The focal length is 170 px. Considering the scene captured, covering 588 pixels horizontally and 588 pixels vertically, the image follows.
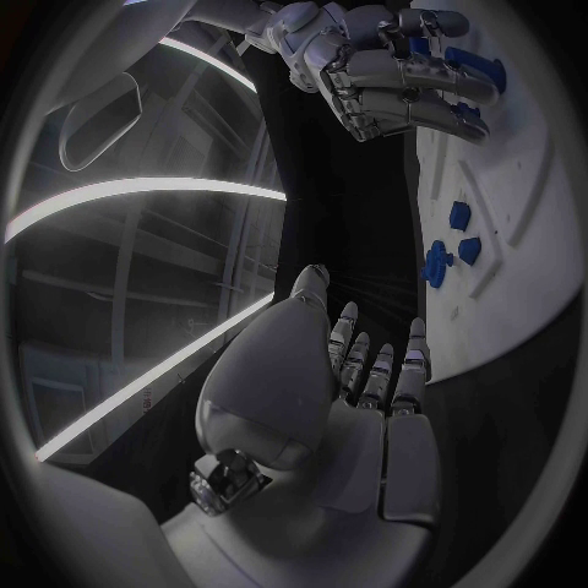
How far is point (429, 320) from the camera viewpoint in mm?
223

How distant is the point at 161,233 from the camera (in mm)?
1618

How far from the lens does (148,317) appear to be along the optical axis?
159.7cm

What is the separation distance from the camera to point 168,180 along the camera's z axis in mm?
1026

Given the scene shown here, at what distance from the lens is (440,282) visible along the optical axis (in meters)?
0.184
